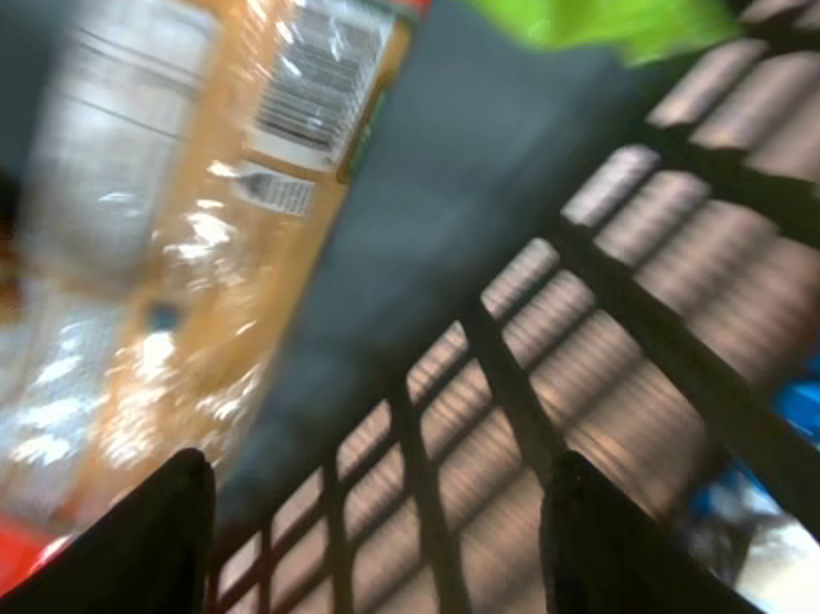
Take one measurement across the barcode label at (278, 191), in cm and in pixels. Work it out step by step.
Physical span: about 2.2 cm
Endpoints: (237, 178), (311, 202)
Span in pixels = sqrt((311 - 237)^2 + (202 - 178)^2) = 78 px
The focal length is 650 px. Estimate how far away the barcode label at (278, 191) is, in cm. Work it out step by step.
Distance = focal length * physical span / span in pixels = 650 * 2.2 / 78 = 18.3 cm
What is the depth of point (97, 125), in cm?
17.5
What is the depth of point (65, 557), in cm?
6.4
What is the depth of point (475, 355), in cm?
21.8
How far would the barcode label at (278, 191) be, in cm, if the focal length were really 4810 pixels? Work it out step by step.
Distance = focal length * physical span / span in pixels = 4810 * 2.2 / 78 = 135.7 cm
